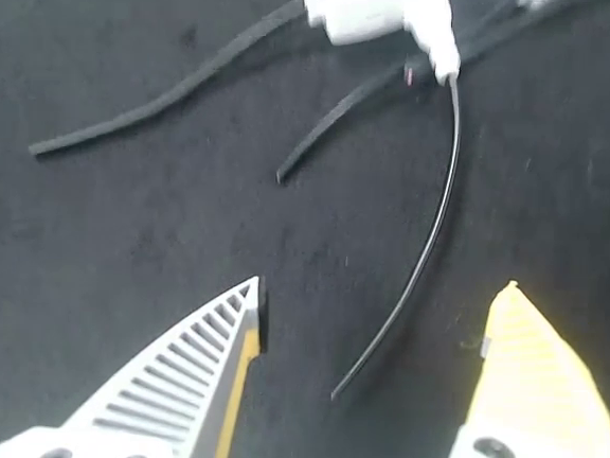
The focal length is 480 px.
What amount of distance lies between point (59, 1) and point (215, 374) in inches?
7.96

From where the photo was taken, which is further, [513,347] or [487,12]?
[487,12]

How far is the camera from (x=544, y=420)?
0.085 metres

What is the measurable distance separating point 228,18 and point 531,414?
19.3 centimetres

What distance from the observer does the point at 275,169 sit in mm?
197

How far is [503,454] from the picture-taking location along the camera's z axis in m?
0.073

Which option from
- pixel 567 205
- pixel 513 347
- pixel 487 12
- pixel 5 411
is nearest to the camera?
pixel 513 347

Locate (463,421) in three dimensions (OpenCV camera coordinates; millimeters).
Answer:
(56, 68, 175)

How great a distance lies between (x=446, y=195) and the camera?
0.193 m

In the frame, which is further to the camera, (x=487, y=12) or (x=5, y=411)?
(x=487, y=12)

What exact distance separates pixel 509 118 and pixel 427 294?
8.2 cm

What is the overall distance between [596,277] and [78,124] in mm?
216

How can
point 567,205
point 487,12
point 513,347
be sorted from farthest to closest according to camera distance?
point 487,12, point 567,205, point 513,347

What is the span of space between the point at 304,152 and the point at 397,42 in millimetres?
65

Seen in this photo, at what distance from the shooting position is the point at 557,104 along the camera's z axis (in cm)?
20.5

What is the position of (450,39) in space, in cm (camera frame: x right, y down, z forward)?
(5.7, -7.4, 19.0)

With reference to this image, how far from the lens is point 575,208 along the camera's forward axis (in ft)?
0.638

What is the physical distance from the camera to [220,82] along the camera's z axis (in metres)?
0.206

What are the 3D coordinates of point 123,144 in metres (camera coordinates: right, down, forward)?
(-0.076, -0.035, 0.198)

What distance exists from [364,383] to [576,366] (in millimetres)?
89

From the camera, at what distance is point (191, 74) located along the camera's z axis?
0.206 m

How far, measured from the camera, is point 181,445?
7.8cm

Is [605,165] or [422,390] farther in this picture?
[605,165]
